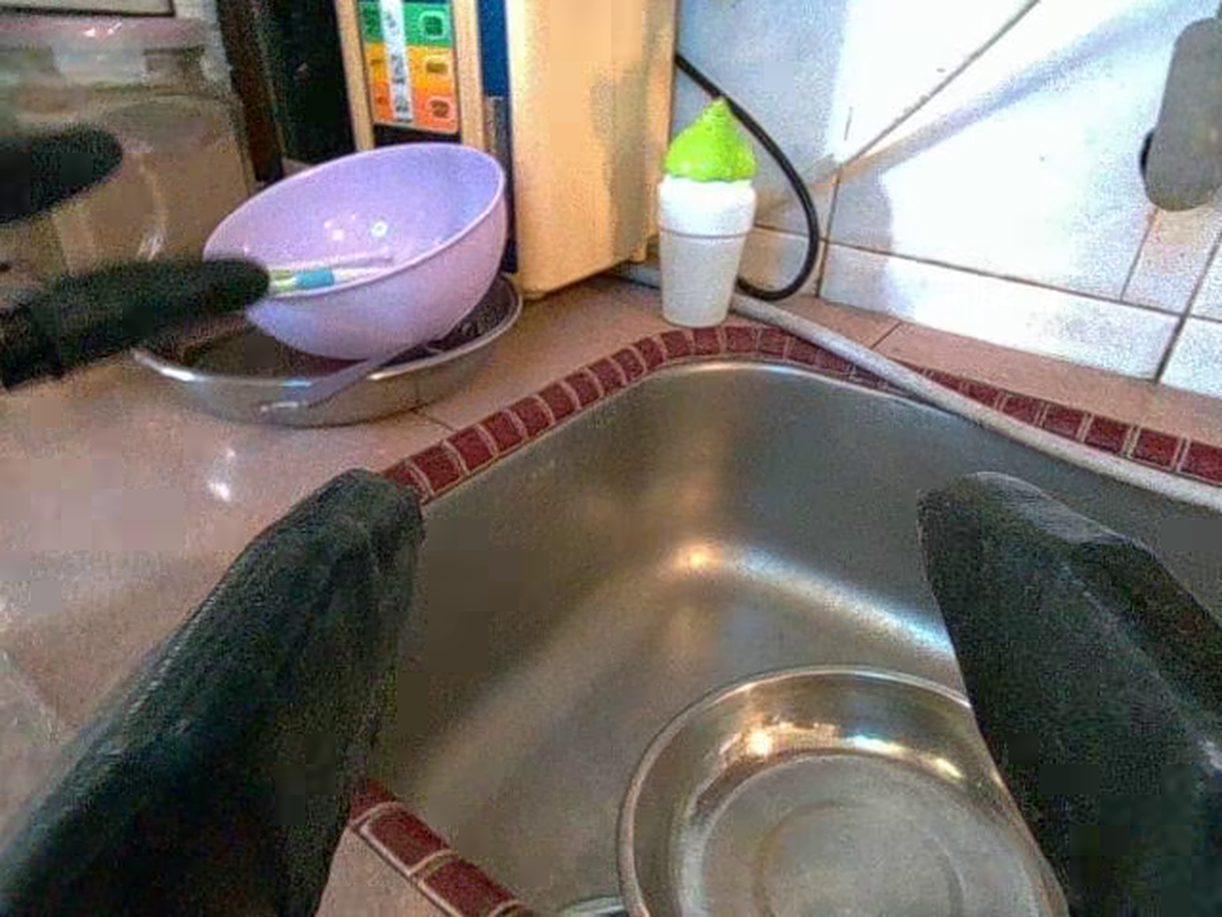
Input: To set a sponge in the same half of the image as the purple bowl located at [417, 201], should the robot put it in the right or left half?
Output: Left.
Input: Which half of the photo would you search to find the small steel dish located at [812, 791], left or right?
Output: Right.
